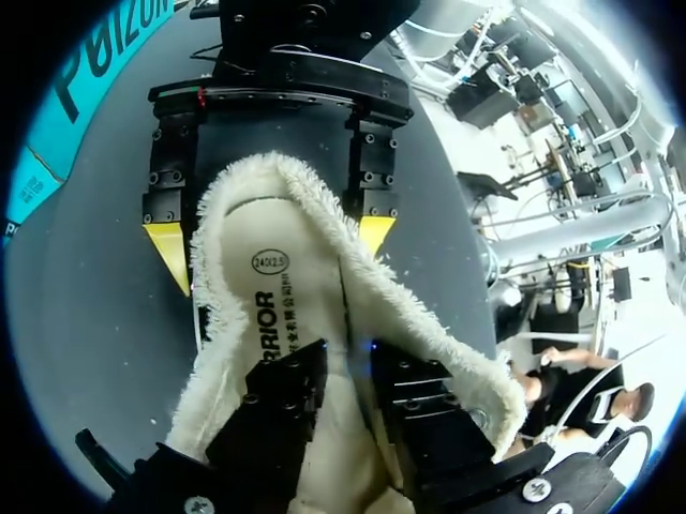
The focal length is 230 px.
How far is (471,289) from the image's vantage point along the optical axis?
0.186 meters

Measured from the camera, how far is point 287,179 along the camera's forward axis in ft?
0.289

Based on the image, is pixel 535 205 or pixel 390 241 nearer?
pixel 390 241

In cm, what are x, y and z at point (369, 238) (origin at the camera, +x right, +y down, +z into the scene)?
(0.8, -1.3, 11.1)

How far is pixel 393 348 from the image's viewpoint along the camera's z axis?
0.099 meters

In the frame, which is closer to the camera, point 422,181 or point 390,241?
point 390,241

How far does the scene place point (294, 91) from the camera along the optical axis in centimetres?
7.9

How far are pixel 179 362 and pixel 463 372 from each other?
0.463 feet

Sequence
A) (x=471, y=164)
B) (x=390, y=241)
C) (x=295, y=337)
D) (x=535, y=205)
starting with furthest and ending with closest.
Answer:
(x=535, y=205)
(x=471, y=164)
(x=390, y=241)
(x=295, y=337)

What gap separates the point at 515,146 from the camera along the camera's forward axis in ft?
7.218

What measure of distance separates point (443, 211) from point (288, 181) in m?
0.144

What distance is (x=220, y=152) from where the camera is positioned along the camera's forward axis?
0.115m

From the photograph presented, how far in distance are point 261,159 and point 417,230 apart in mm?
125

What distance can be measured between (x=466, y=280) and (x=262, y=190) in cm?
17.7

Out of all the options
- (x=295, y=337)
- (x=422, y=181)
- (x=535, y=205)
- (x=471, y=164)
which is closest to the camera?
(x=295, y=337)

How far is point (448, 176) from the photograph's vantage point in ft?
0.656

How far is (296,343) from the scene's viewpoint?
101 mm

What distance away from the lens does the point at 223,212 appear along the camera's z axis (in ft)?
0.250

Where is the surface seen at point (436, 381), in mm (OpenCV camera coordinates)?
(31, 43, 71)

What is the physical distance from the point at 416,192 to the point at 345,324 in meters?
0.124

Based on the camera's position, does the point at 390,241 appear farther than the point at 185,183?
Yes

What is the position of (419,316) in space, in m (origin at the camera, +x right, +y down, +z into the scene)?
(0.028, 0.021, 0.091)

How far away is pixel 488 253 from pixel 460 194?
28.83 inches
